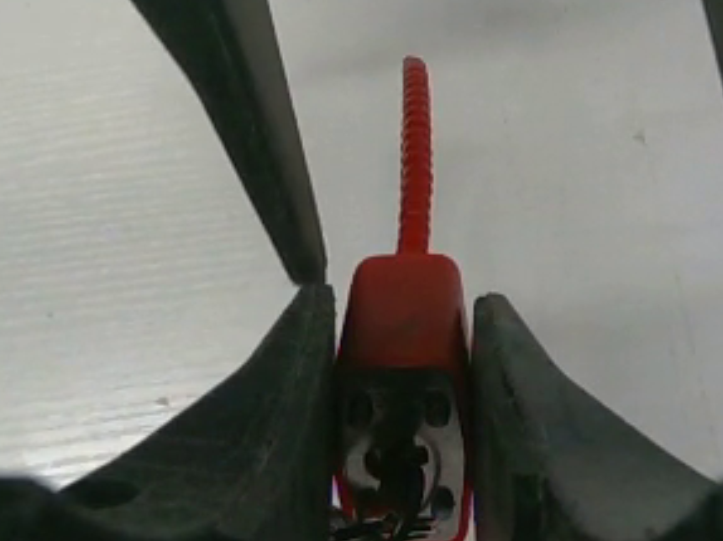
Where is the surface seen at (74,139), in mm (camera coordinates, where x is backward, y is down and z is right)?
(-326, -43, -94)

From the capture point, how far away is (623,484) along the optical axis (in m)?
0.08

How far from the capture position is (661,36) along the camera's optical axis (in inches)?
13.43

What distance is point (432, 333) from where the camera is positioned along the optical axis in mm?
135

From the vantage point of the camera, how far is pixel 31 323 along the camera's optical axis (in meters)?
0.32

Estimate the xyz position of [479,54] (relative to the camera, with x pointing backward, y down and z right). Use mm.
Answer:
(-337, -75, 41)

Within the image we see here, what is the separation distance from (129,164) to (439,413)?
0.722 ft

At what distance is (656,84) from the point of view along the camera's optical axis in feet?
1.11

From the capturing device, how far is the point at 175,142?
0.33 m

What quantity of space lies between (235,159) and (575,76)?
0.21m

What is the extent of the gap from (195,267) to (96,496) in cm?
24.9

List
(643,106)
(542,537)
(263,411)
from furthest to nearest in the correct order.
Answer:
1. (643,106)
2. (263,411)
3. (542,537)

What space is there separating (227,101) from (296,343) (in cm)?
4.3

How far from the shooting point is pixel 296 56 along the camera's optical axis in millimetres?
334

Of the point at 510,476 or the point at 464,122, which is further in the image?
the point at 464,122

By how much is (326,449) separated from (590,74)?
0.25 metres

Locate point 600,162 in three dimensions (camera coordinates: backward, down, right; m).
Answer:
(-0.333, -0.037, 0.082)

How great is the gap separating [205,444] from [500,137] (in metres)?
0.26

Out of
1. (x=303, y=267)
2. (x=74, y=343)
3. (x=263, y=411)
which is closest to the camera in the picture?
(x=263, y=411)

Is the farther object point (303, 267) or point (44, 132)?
point (44, 132)

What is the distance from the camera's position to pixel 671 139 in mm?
335

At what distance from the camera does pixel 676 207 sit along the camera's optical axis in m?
0.33
